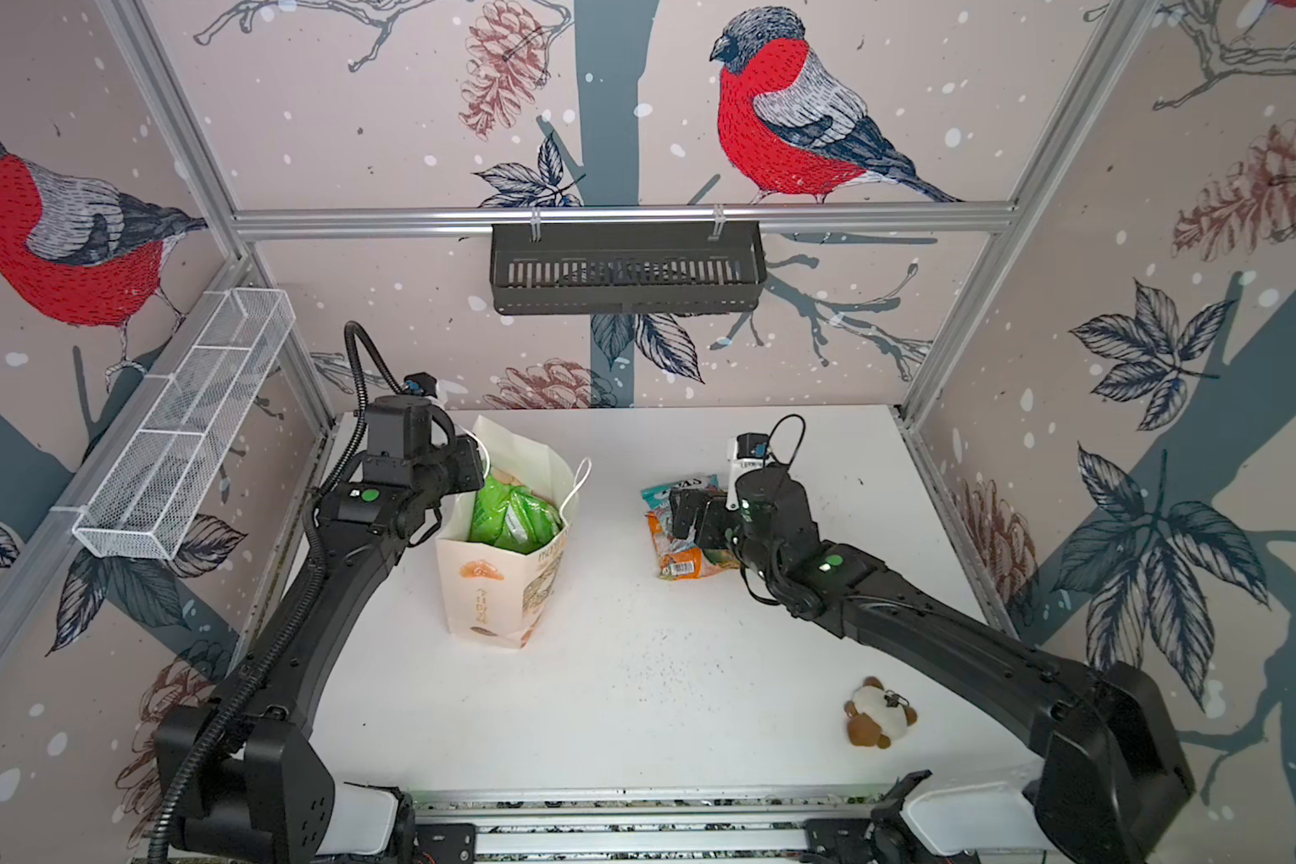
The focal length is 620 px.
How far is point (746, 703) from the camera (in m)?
0.872
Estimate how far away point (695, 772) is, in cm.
81.0
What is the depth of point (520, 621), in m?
0.848
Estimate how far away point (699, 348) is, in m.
1.159
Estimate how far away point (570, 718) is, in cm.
85.8
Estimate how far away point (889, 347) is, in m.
1.160
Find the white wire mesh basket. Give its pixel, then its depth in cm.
(247, 326), 93.4 cm
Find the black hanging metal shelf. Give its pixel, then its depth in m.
(586, 272), 1.070 m
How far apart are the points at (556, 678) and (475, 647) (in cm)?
13.1
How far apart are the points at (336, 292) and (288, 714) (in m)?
0.828
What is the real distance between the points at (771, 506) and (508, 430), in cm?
38.1
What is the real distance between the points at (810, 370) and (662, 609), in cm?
57.5
